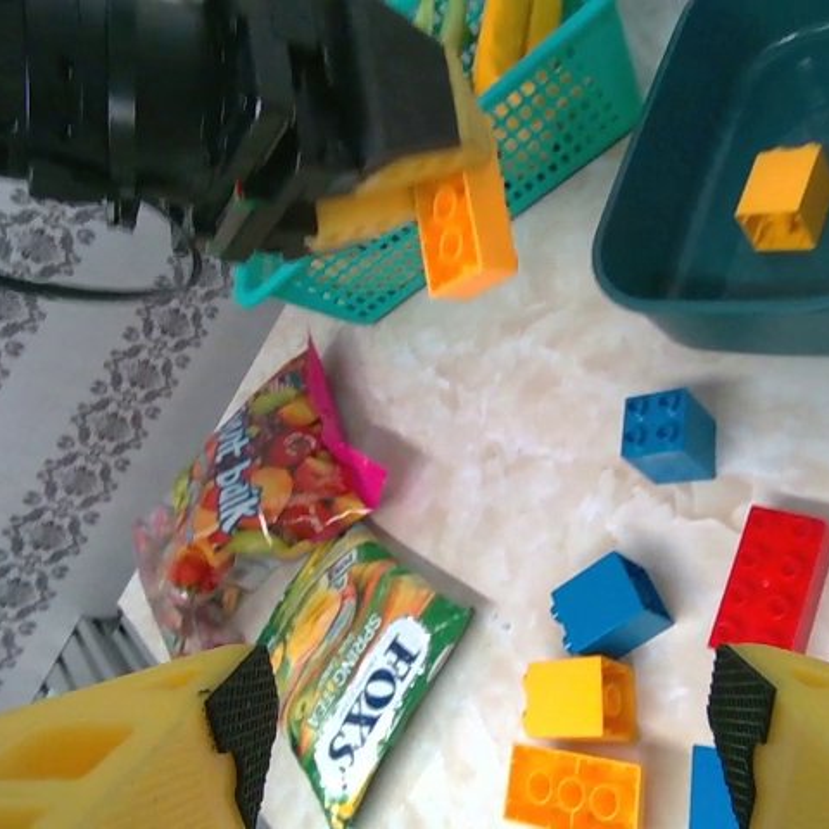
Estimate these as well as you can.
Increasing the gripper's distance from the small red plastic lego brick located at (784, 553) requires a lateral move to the left.
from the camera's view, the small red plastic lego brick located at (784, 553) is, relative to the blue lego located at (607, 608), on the right.
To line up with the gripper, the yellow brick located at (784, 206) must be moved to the left in this image.
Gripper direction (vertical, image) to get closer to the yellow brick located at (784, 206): up.
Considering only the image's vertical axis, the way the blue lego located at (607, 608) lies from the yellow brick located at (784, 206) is down.
